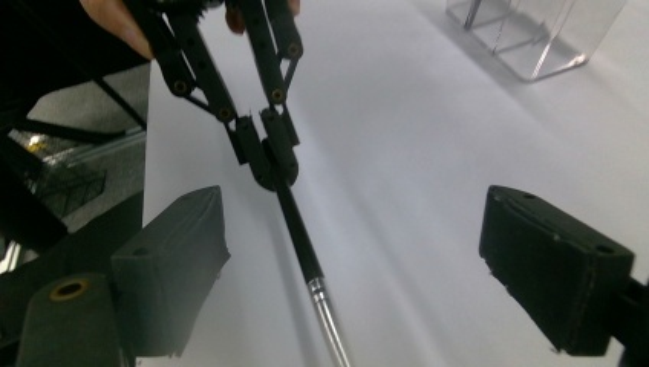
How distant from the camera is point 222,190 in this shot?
0.246 metres

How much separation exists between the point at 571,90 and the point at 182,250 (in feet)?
0.949

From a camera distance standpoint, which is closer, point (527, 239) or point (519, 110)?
point (527, 239)

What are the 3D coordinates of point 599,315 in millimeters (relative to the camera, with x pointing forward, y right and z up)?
(63, 52, -25)

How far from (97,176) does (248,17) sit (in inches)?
51.68

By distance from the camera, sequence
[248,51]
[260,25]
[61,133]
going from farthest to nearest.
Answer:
[61,133] > [248,51] > [260,25]

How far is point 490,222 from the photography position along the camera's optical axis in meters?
0.089

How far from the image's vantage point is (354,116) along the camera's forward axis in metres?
0.265

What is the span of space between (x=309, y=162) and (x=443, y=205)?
9.8cm

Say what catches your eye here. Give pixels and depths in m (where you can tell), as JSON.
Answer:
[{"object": "paintbrush", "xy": [300, 233]}, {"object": "box", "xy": [536, 38], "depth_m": 0.231}]

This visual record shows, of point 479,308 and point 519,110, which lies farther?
point 519,110

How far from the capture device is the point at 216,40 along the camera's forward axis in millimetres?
359

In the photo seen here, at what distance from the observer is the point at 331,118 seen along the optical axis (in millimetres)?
268

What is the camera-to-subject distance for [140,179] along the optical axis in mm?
1164

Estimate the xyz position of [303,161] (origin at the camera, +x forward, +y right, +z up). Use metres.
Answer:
(0.249, -0.015, 0.016)

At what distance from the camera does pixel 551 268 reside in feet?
0.225

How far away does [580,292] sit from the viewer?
0.062 metres

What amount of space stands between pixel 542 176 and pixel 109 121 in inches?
62.24
